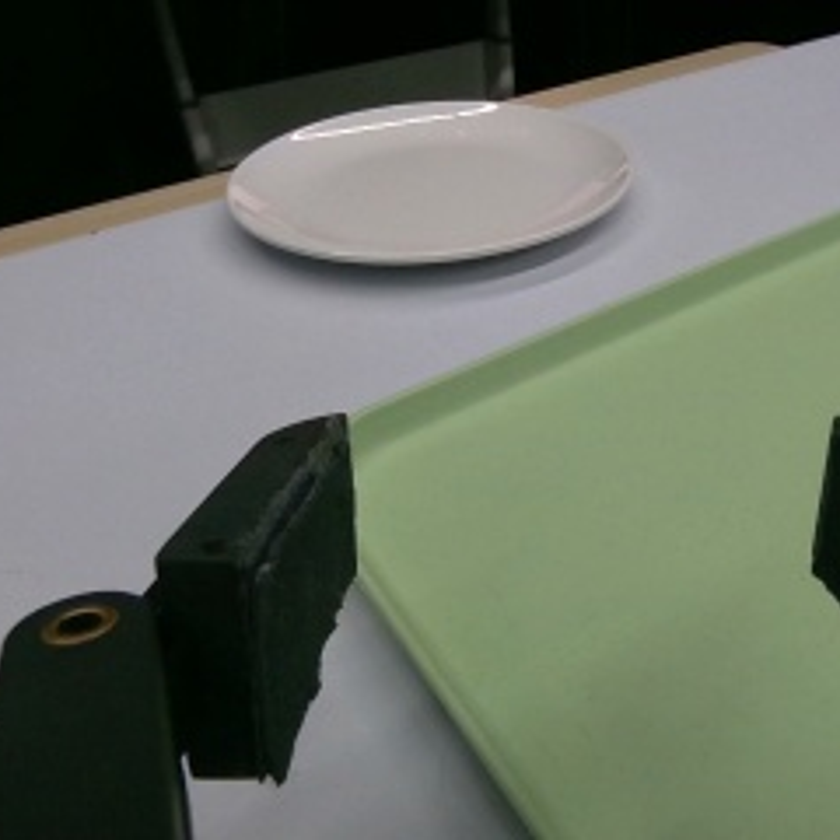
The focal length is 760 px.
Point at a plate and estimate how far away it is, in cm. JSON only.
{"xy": [432, 173], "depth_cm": 42.2}
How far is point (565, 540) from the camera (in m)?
0.21
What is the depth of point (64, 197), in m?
1.41
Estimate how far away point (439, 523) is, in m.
0.22
